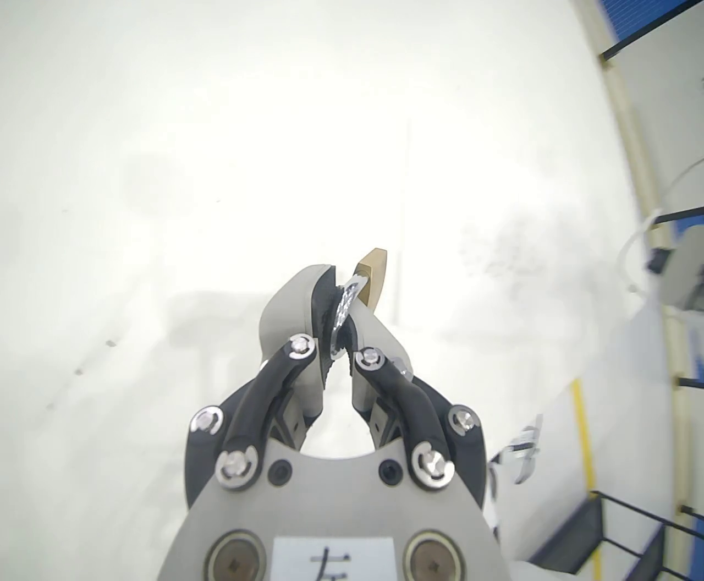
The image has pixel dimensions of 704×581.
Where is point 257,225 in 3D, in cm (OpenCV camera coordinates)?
(-6.0, -4.7, 18.7)

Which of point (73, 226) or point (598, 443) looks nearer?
point (73, 226)

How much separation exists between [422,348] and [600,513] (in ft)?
7.709

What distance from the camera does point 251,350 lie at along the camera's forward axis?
185mm

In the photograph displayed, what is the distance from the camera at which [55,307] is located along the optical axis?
0.466ft

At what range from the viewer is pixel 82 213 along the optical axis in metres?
0.147

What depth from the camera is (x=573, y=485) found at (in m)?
1.475

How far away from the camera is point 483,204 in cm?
27.4

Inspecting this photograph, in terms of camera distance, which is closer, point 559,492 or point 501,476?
point 501,476

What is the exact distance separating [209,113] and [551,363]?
0.442 meters

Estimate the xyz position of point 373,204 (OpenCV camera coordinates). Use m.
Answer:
(0.027, -0.073, 0.224)

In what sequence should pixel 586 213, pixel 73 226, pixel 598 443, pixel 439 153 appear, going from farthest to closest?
pixel 598 443 → pixel 586 213 → pixel 439 153 → pixel 73 226

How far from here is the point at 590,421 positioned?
5.066 ft

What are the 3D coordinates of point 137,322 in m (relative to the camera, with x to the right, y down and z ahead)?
(-0.127, 0.020, 0.159)

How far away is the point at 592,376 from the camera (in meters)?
1.556

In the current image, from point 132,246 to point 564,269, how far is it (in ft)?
1.488

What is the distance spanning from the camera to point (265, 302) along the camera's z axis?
0.189 m

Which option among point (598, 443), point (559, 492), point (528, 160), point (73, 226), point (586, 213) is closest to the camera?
point (73, 226)

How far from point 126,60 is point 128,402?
8.66 inches

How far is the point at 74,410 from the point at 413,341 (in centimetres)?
24.5

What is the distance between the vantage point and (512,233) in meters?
0.290

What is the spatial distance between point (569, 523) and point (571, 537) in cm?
7.4
